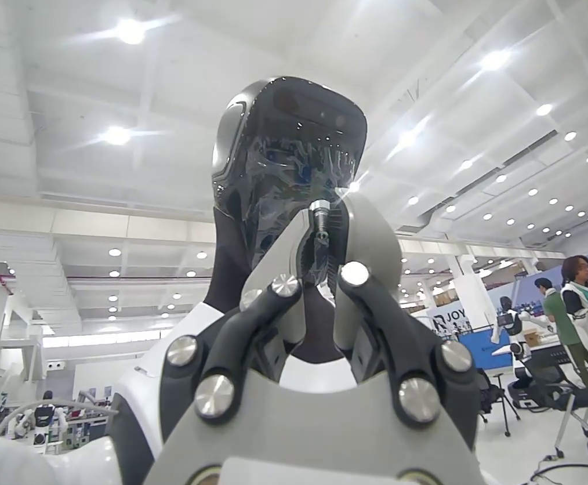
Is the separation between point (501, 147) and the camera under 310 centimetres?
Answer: no
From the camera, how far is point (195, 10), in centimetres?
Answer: around 282.2 centimetres
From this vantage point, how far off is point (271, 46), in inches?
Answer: around 128.3 inches
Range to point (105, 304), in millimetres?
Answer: around 6654 millimetres
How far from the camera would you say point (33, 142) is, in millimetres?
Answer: around 3571 millimetres
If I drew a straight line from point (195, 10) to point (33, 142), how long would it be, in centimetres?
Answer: around 279.8 centimetres
